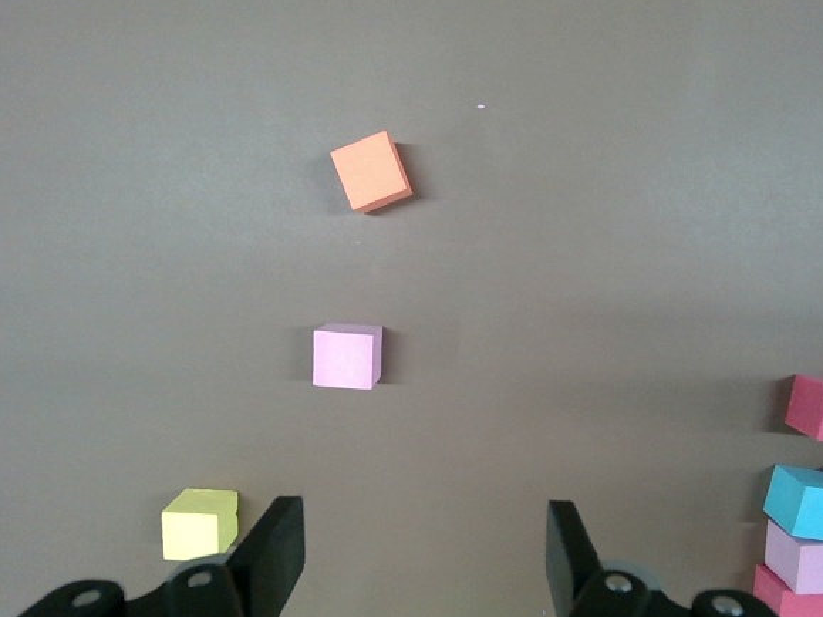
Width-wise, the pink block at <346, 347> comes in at 6.8 cm.
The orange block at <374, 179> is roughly 6.1 cm across.
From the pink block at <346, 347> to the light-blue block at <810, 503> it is 53.8 cm.
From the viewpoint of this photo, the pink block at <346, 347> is 57.8 cm away.
